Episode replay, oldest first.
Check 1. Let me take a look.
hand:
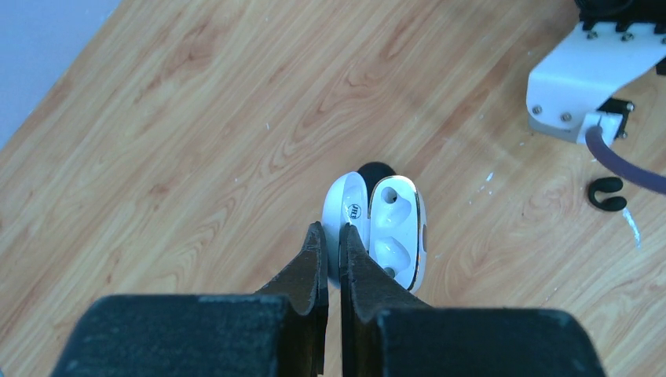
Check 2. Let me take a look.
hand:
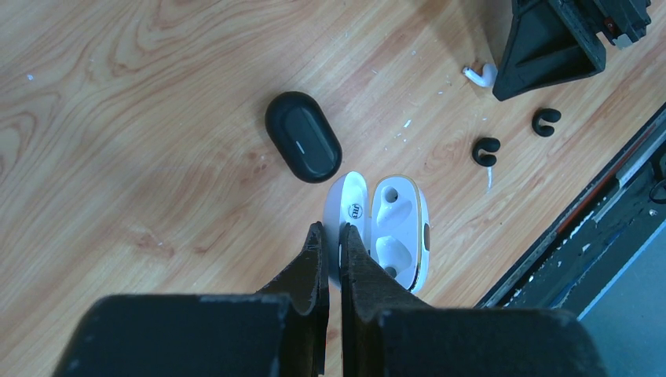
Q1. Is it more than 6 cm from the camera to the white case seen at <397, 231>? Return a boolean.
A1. True

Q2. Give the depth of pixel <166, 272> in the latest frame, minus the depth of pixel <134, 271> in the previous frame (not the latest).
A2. -12.9 cm.

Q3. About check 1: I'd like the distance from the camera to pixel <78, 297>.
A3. 38.4 cm.

